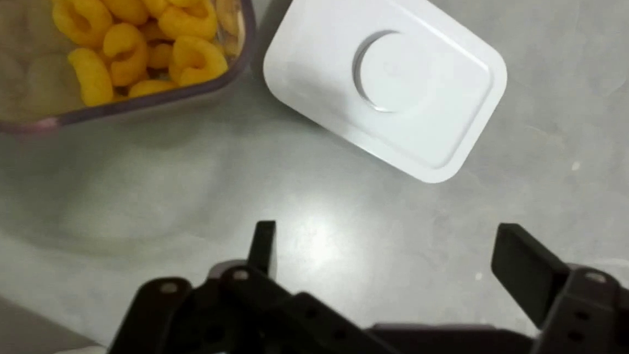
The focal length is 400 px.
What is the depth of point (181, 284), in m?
0.108
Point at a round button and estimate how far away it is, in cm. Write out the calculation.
Pixel: (392, 69)
Edge pixels: (366, 100), (421, 47)
Apparent span = √((421 - 366)² + (100 - 47)²) = 76 px
True span ≈ 5.8 cm
Depth = focal length · true span / apparent span = 400 · 5.8 / 76 = 30.5 cm
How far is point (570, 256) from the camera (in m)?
0.366
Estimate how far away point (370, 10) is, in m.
0.293
